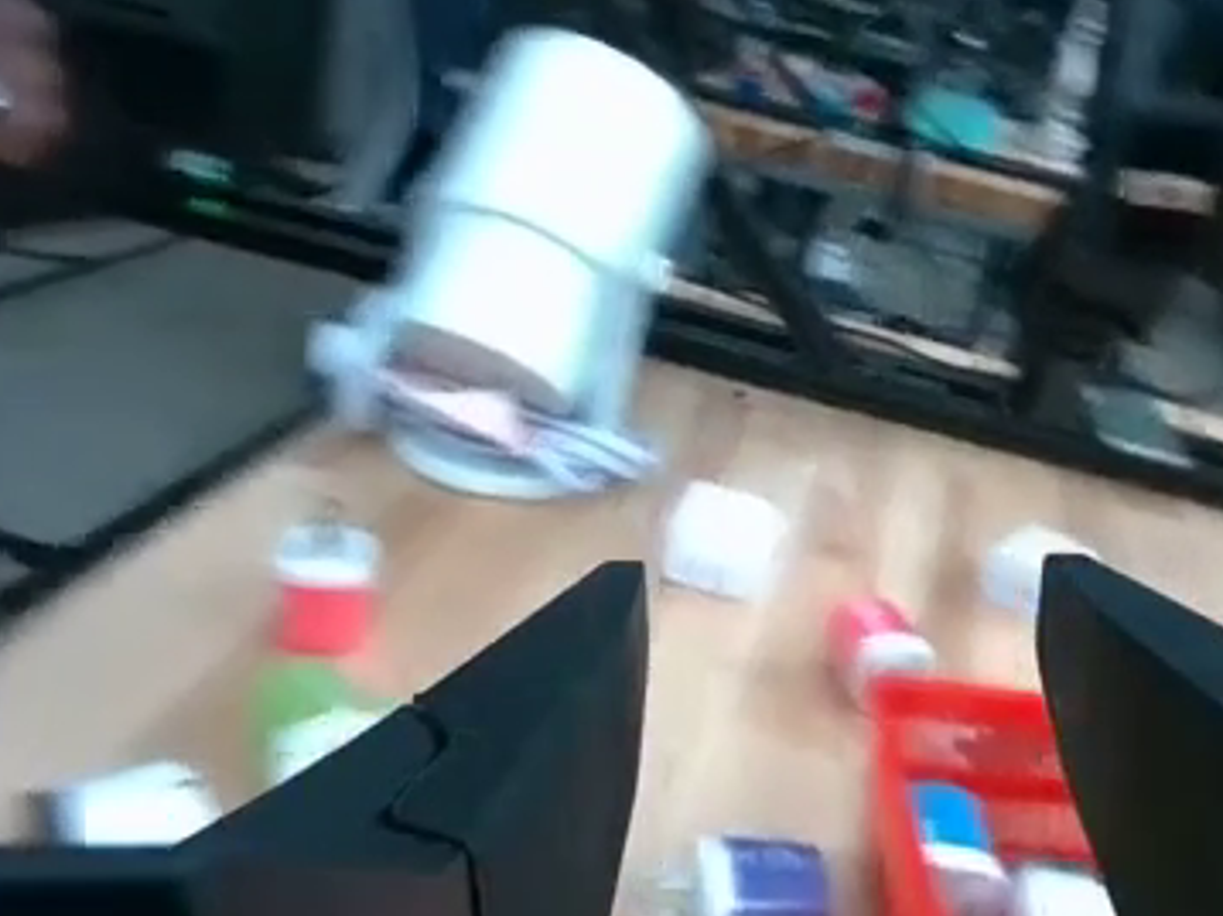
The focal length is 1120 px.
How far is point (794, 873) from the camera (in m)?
0.30
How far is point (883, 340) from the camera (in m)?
0.78
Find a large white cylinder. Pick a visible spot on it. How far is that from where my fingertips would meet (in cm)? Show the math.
Where the fingertips would meet: pixel (872, 617), depth ≈ 10.9 cm
Large white cylinder: pixel (558, 186), depth ≈ 47.7 cm
Ahead = object depth - fingertip depth = 47.7 - 10.9 = 36.8 cm
Right of the fingertips ≈ -9.8 cm
Down from the fingertips ≈ -12.2 cm
Total distance = √(ahead² + right² + down²) = √(36.8² + (-9.8)² + (-12.2)²) = 40.0 cm
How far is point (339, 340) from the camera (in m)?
0.51
